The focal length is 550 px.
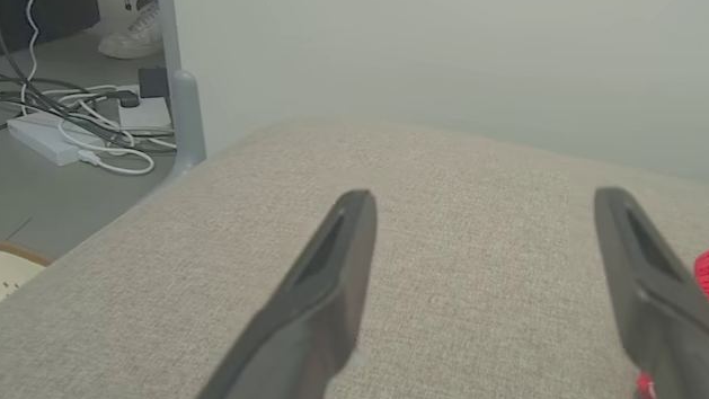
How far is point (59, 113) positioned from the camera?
130.8 cm

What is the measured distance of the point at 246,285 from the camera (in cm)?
30.0

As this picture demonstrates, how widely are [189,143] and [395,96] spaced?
0.37 meters

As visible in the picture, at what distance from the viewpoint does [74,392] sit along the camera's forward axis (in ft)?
0.84

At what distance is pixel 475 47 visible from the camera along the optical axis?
70.2cm

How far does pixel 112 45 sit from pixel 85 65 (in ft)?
0.36

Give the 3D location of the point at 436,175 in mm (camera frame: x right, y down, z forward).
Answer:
(58, -17, 396)

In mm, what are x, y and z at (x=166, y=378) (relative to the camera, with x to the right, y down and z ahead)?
(-75, 73, 255)

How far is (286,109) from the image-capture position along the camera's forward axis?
2.845 ft

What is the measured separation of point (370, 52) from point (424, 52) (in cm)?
7.7

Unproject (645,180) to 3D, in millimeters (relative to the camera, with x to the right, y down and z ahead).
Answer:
(226, -13, 399)

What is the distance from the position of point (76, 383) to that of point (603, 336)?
0.748 ft

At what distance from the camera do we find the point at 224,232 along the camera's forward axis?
349mm

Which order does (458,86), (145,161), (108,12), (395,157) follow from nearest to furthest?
(395,157) → (458,86) → (145,161) → (108,12)

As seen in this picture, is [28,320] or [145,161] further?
[145,161]

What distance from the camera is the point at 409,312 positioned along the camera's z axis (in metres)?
0.27

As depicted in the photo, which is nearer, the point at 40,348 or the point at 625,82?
the point at 40,348

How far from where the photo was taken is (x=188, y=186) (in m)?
0.41

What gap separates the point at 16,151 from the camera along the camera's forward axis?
4.022 feet

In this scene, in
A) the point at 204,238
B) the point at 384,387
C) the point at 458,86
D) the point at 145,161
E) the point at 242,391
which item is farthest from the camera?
the point at 145,161

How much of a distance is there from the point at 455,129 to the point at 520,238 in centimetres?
46.7

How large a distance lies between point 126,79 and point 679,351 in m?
1.65
